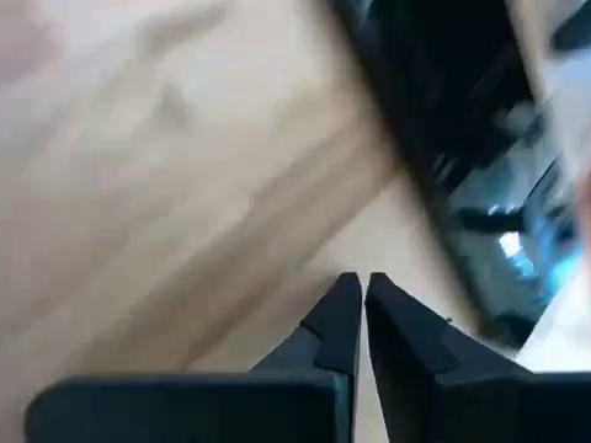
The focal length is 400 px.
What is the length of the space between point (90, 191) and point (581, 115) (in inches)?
7.93

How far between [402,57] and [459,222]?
5.3 centimetres

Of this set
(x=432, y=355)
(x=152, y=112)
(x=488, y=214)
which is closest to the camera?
(x=432, y=355)

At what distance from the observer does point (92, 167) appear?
0.254 ft

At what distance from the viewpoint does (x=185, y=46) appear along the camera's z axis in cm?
8.5

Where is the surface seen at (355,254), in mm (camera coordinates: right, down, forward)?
(17, 9, 110)

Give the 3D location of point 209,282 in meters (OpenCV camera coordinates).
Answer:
(-0.019, 0.013, 0.090)

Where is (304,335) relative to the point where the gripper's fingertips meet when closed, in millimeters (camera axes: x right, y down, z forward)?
(-18, -1, -40)

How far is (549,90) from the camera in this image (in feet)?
0.518

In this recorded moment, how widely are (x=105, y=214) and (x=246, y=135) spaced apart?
0.034 meters

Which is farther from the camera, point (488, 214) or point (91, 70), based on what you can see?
point (488, 214)

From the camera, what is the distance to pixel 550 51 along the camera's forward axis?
0.158 metres

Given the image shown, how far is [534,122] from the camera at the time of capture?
144mm

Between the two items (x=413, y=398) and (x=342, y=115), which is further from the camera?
(x=342, y=115)

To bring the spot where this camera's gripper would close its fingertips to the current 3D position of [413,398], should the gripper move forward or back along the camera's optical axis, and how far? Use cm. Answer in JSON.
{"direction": "back", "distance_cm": 4.4}

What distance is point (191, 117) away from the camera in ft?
0.283

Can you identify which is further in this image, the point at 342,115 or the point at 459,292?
the point at 459,292

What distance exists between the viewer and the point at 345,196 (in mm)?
107

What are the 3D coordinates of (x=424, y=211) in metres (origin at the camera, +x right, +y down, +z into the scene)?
(0.040, -0.003, 0.122)

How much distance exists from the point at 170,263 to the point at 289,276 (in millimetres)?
29

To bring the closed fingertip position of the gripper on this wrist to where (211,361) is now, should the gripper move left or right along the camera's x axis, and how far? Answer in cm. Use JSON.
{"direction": "left", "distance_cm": 3.8}

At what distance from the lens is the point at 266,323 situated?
97 millimetres

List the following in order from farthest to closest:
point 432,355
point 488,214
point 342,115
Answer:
point 488,214 > point 342,115 > point 432,355

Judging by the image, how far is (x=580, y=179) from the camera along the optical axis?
0.575 ft

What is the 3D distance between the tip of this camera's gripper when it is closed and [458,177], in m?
0.048

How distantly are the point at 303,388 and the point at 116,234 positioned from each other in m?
0.059
